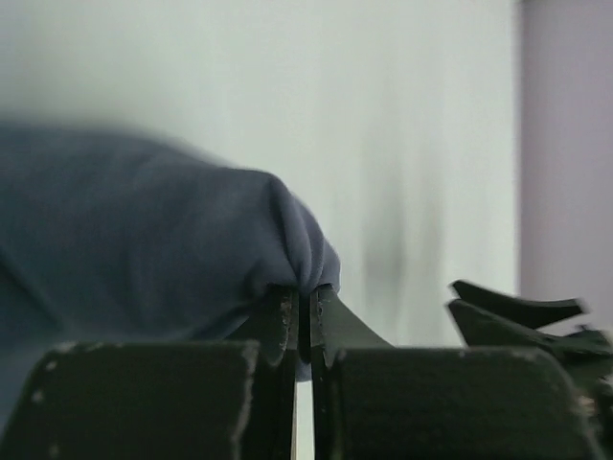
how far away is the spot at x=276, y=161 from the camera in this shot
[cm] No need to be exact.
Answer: 36 cm.
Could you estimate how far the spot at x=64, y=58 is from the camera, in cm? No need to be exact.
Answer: 25 cm.
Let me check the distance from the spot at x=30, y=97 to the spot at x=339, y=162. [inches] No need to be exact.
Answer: 11 in.
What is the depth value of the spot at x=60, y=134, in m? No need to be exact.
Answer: 0.24 m.
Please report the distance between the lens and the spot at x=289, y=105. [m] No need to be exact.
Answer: 0.36 m.
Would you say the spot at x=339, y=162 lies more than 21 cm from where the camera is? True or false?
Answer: True.
